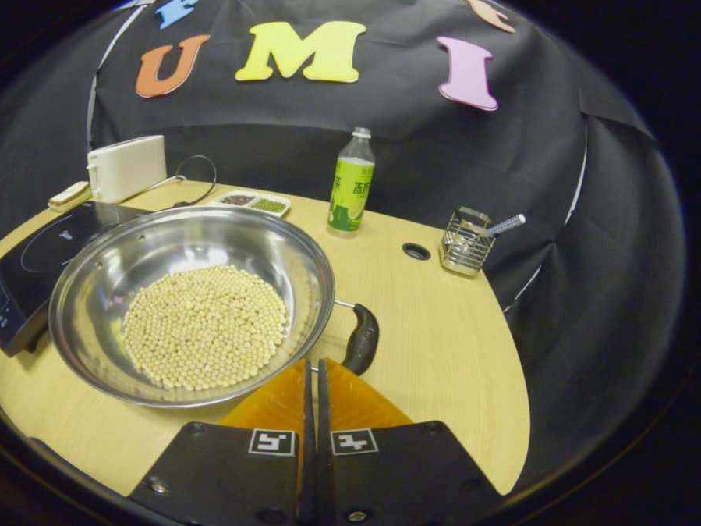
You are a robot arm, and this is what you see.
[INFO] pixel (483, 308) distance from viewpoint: 13.1 in.
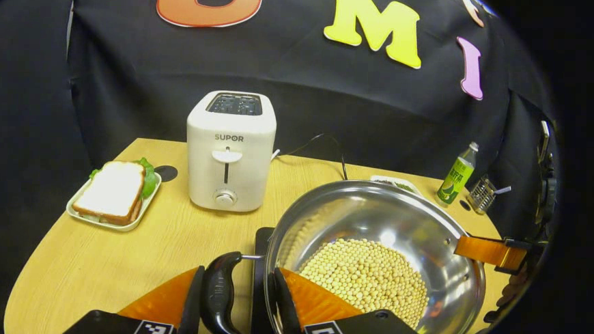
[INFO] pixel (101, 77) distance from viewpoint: 14.2 in.
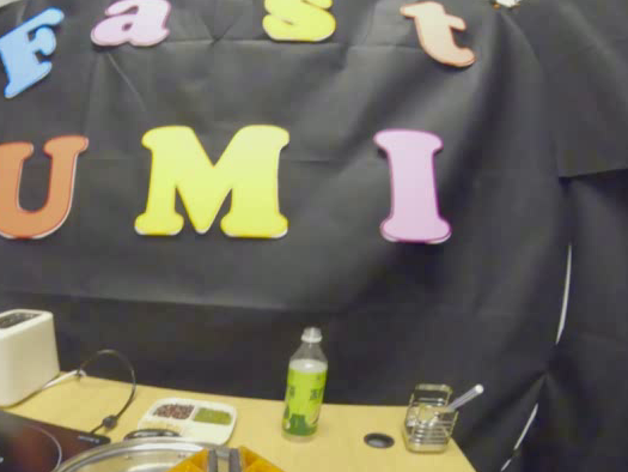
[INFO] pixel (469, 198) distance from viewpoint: 34.3 in.
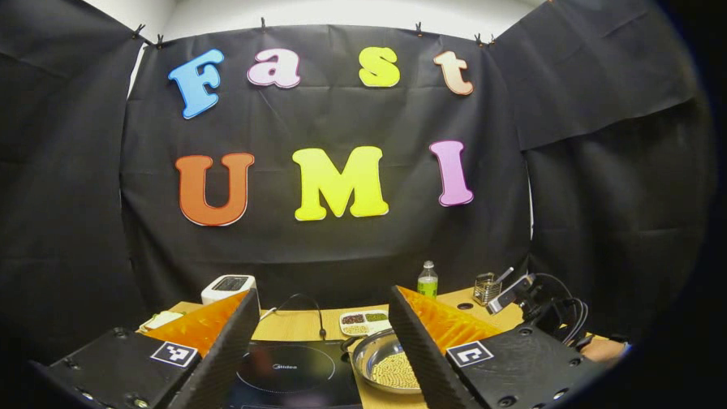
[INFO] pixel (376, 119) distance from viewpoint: 38.6 in.
